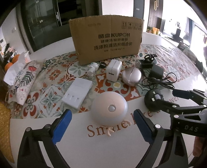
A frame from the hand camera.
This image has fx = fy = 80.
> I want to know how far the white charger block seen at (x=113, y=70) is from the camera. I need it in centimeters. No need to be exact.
Maybe 17 centimeters.
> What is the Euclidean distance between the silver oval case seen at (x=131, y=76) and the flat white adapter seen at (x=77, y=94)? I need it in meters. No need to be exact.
It's about 0.13 meters.
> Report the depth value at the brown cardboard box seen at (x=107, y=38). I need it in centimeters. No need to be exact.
I'd estimate 19 centimeters.
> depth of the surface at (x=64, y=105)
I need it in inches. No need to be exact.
Close to 7 inches.
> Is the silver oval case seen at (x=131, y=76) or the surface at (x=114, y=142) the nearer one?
The surface at (x=114, y=142).
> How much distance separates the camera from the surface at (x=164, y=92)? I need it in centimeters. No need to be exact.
Somewhere near 18 centimeters.
